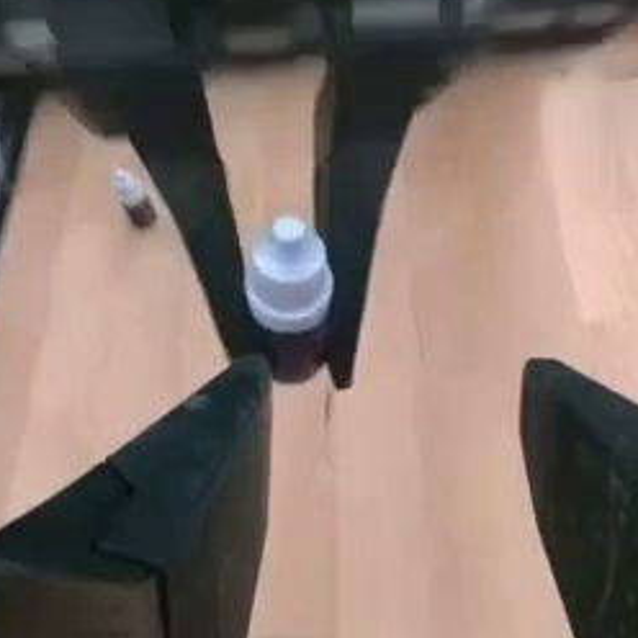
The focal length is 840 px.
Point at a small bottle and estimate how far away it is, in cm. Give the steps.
Position in the image: (289, 271)
Opposite edges: (248, 299), (330, 299)
Apparent span = 330 - 248 = 82 px
Real span ≈ 1.7 cm
Distance from the camera = focal length × real span / apparent span = 840 × 1.7 / 82 = 17.4 cm
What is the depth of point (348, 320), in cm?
18.0
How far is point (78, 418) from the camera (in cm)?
49.8
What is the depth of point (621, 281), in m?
0.487
